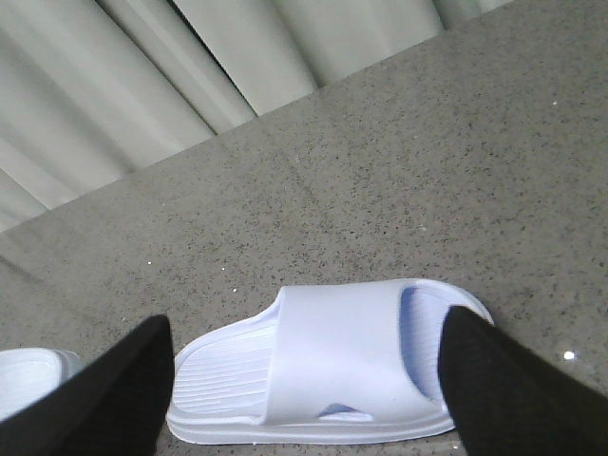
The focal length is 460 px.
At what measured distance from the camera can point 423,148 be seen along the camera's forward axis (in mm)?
423

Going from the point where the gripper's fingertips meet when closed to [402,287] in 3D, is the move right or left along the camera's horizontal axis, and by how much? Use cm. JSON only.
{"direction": "right", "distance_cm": 5.8}

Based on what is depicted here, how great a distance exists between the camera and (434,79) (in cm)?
48.8

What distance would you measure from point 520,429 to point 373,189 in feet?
1.145

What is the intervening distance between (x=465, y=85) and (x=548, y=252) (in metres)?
0.221

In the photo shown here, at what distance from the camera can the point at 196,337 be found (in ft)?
1.341

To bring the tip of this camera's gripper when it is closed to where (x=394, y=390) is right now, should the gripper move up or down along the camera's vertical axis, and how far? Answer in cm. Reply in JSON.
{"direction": "down", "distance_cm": 5.8}

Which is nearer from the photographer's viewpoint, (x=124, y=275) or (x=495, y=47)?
(x=495, y=47)

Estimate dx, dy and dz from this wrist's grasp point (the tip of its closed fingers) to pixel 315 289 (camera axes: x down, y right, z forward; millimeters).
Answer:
(15, 5, 190)

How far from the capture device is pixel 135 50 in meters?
0.612

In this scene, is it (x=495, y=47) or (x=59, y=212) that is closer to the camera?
(x=495, y=47)

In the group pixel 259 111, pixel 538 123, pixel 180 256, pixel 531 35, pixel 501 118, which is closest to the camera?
pixel 538 123

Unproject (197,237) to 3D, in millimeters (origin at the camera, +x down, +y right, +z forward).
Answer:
(21, -124, 520)

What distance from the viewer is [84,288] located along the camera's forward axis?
1.879 ft

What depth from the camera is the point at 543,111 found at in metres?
0.378

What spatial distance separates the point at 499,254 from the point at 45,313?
536 millimetres

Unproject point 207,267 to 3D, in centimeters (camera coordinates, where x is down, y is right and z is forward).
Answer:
(5.0, -10.1, 47.0)

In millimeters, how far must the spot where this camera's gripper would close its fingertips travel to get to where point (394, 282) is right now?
188

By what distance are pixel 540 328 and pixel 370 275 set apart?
0.406ft

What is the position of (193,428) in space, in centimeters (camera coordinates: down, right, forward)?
(14.2, -7.7, 31.5)

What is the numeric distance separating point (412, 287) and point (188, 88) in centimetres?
47.1

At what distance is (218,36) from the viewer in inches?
22.61

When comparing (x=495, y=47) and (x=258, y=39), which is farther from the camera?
(x=258, y=39)

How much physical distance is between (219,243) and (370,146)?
185mm

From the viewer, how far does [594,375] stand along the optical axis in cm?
23.6

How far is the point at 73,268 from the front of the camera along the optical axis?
0.625 metres

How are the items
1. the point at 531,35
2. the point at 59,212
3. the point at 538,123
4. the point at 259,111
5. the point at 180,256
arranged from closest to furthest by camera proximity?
the point at 538,123 < the point at 531,35 < the point at 180,256 < the point at 259,111 < the point at 59,212
